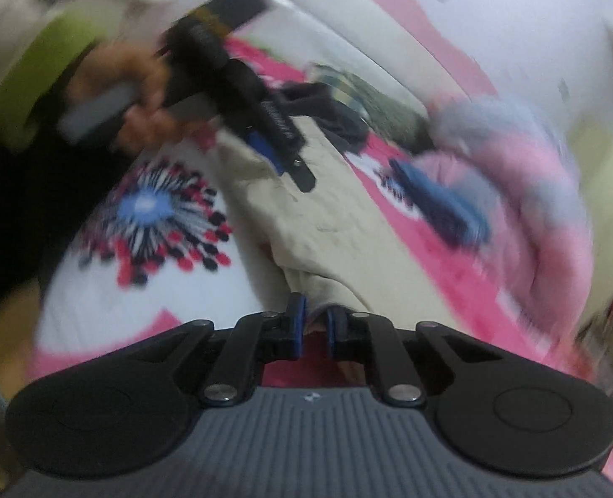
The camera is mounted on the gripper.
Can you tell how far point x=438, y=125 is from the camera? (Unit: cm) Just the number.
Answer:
93.7
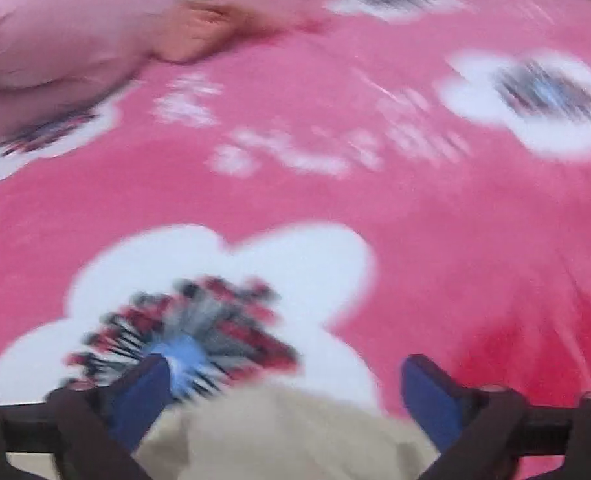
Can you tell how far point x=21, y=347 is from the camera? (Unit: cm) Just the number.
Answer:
28.6
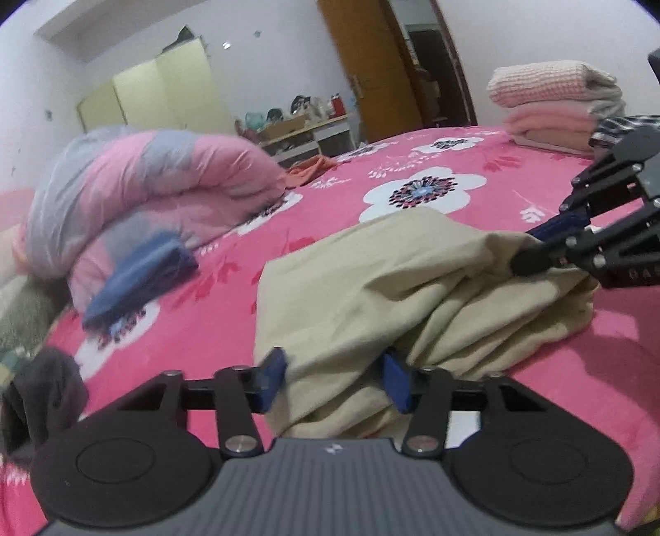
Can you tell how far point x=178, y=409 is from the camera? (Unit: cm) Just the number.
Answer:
7.2
